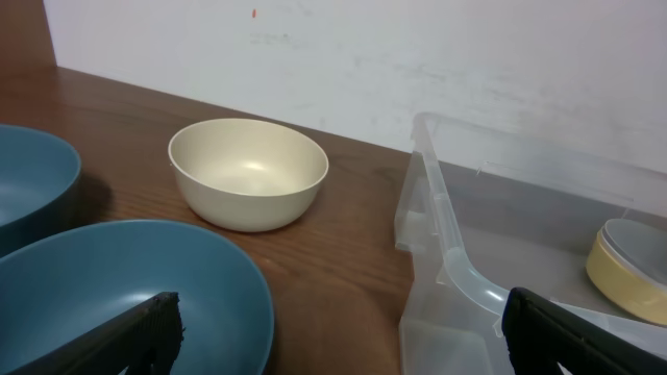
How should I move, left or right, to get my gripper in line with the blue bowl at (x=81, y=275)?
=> left
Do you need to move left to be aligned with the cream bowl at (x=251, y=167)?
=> yes
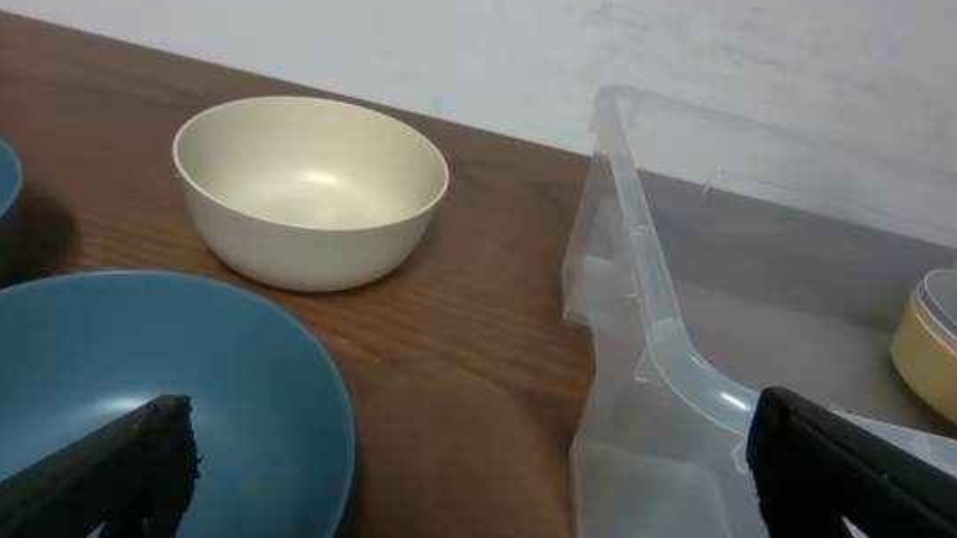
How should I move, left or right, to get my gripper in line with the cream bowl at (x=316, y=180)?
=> left
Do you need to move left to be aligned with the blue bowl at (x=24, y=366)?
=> yes
